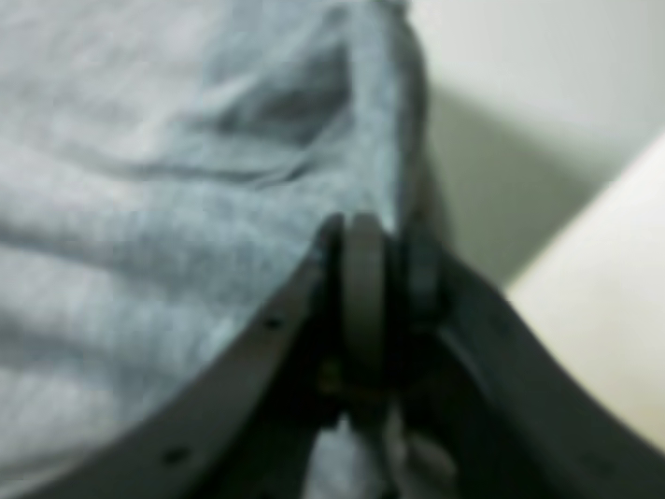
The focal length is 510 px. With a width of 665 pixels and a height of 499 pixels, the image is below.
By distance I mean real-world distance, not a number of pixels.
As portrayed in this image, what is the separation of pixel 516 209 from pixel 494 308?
0.085m

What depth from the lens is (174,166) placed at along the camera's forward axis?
16.1 cm

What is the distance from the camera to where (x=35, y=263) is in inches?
6.40

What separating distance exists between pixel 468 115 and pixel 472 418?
11.8 centimetres

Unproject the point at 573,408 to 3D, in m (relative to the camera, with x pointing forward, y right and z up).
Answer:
(0.060, 0.030, -0.020)

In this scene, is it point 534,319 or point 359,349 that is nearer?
point 359,349

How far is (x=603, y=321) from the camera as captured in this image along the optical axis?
150mm

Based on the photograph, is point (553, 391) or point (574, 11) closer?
point (553, 391)

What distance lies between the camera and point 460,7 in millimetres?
173

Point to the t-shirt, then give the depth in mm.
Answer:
[18, 221], 164 mm

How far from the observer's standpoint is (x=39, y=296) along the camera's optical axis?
15.9 cm

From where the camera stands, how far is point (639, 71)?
6.38 inches

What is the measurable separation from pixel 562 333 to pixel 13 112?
0.611 ft

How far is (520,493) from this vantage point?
0.058 m

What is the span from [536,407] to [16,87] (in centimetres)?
18.5

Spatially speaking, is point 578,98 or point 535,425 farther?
point 578,98

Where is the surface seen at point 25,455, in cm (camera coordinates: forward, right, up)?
(15.1, -8.7, -5.9)

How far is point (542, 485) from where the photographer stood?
53mm
